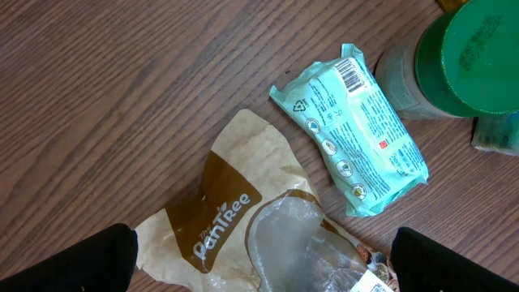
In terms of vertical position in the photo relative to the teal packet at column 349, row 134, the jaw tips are further down.
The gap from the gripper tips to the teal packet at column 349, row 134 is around 5 inches.
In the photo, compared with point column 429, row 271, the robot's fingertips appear higher.
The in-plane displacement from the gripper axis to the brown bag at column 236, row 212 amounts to 1 inch to the left and 2 inches down.
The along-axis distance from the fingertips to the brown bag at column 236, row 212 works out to 3 inches.
